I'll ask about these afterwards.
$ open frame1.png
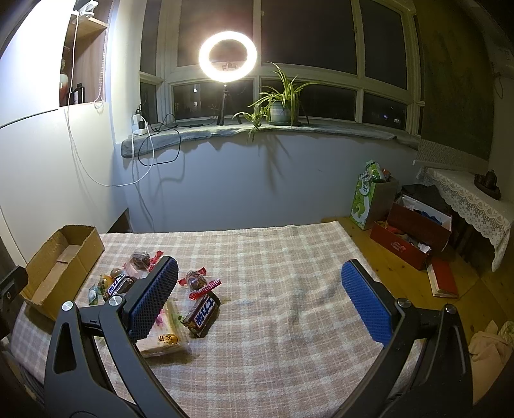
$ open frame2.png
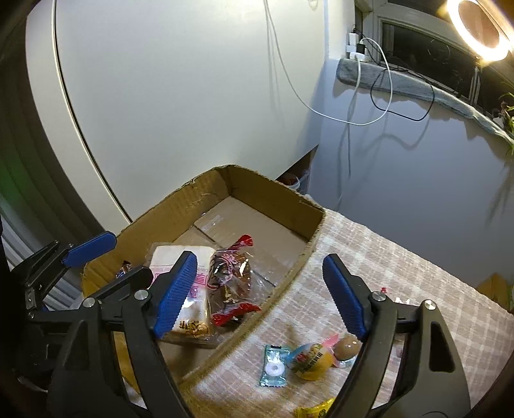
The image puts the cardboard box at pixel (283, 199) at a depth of 24.6 centimeters.
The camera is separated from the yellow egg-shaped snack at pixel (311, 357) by 13.6 centimeters.
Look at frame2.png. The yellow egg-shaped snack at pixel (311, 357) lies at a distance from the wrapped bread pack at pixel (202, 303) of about 11.6 centimeters.
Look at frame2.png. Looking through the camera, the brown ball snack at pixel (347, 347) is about 13.8 centimeters away.
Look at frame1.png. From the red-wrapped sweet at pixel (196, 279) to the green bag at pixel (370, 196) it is 79.2 centimeters.
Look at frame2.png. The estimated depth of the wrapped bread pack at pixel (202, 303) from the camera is 16.5 centimeters.
